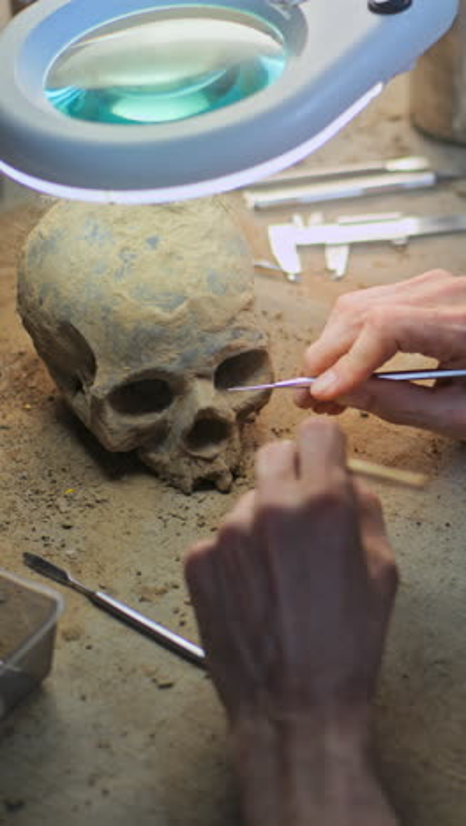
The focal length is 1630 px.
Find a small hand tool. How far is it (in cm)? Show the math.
Pixel: (343, 189)
Edge pixels: (246, 200), (459, 175)
Span in the image = sqrt((459 - 246)**2 + (200 - 175)**2) = 214 px
True span ~ 16.0 cm
Distance from the camera = focal length * true span / span in the image = 1630 * 16.0 / 214 = 121.9 cm
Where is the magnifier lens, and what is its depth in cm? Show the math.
Pixel: (165, 67)
Edge pixels: (46, 87), (283, 48)
Span in the image = sqrt((283 - 46)**2 + (87 - 48)**2) = 240 px
True span ~ 11.7 cm
Distance from the camera = focal length * true span / span in the image = 1630 * 11.7 / 240 = 79.5 cm
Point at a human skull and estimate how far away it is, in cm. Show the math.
Pixel: (149, 329)
Edge pixels: (85, 205), (230, 484)
Span in the image = sqrt((230 - 85)**2 + (484 - 205)**2) = 314 px
True span ~ 17.1 cm
Distance from the camera = focal length * true span / span in the image = 1630 * 17.1 / 314 = 88.8 cm
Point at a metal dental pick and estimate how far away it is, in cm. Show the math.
Pixel: (120, 611)
Edge pixels: (23, 555), (205, 666)
Span in the image = sqrt((205 - 23)**2 + (666 - 555)**2) = 213 px
True span ~ 10.9 cm
Distance from the camera = focal length * true span / span in the image = 1630 * 10.9 / 213 = 83.4 cm
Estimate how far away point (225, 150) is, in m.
0.73
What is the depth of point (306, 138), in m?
0.74
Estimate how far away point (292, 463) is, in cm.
73.2
